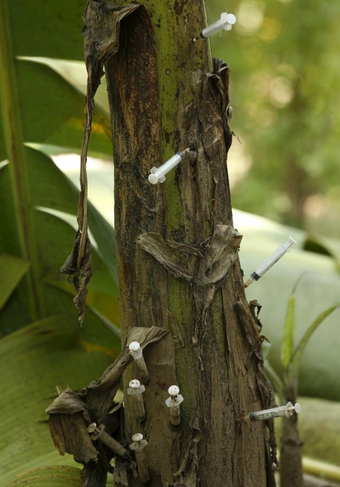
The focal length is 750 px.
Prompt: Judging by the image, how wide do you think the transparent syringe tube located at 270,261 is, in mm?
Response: Around 14mm.

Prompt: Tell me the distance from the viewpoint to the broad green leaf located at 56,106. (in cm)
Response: Around 150.5cm.

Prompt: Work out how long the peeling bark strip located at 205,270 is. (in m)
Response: Around 0.206m.

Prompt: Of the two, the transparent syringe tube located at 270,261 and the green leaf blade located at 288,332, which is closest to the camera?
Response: The transparent syringe tube.

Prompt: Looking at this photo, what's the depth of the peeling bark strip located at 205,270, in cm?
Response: Around 110.3cm.

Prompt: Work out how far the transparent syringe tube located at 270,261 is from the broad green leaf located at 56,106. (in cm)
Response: Around 59.1cm.

